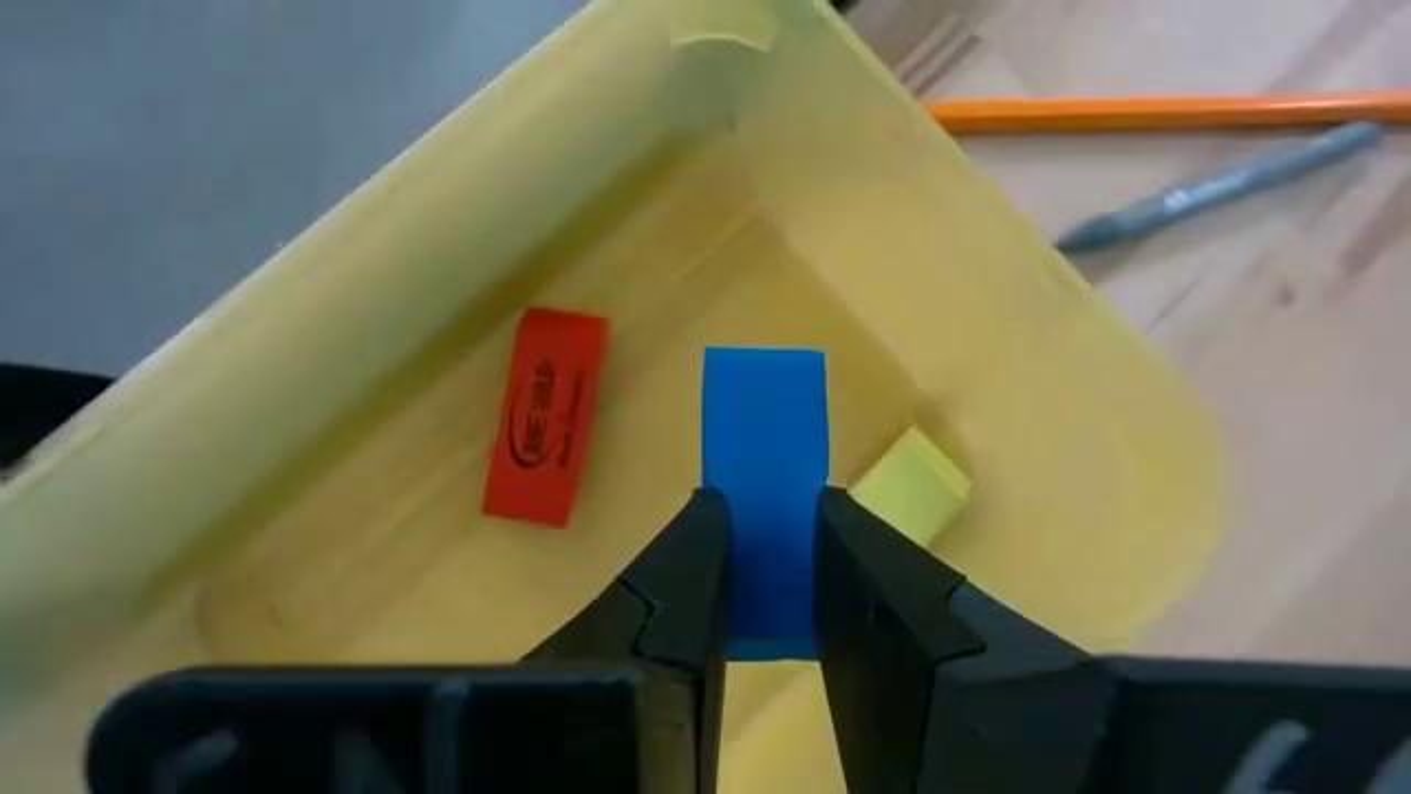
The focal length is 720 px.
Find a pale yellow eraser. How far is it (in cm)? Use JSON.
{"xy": [913, 479], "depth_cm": 17.1}
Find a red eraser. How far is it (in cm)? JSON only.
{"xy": [543, 415], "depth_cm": 16.8}
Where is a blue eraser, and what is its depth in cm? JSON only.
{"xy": [763, 479], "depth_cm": 9.9}
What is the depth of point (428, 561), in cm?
16.7
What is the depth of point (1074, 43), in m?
0.19
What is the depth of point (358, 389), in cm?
16.7
